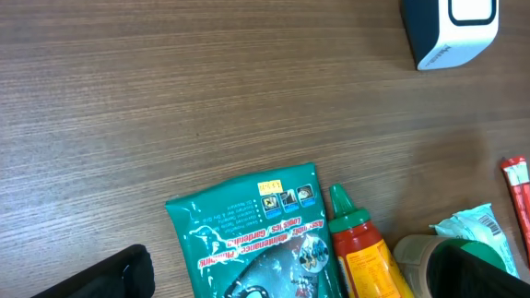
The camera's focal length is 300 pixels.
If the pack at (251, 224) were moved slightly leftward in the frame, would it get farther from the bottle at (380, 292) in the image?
Yes

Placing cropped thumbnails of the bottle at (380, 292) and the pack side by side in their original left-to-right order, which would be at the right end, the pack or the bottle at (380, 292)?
The bottle

